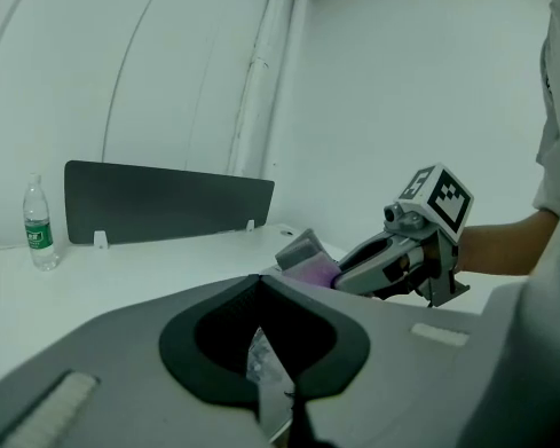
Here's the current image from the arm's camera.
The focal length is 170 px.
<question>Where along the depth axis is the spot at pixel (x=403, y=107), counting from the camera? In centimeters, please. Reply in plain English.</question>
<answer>The z-distance from the camera to the spot at pixel (x=403, y=107) is 64.1 centimeters.</answer>
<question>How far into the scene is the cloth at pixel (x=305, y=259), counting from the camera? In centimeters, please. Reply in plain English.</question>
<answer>The cloth at pixel (x=305, y=259) lies at roughly 20.5 centimeters from the camera.</answer>
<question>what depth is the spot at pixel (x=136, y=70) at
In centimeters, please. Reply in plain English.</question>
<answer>The spot at pixel (x=136, y=70) sits 29.9 centimeters from the camera.</answer>
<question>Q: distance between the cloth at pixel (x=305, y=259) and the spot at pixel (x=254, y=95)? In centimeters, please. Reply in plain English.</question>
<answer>A straight line from the cloth at pixel (x=305, y=259) to the spot at pixel (x=254, y=95) would be 71.0 centimeters long.</answer>
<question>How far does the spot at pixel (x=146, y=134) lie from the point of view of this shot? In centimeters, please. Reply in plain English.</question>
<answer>The camera sees the spot at pixel (x=146, y=134) at a depth of 42.5 centimeters.</answer>
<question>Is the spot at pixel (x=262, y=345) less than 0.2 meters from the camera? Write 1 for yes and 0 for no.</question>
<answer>0</answer>
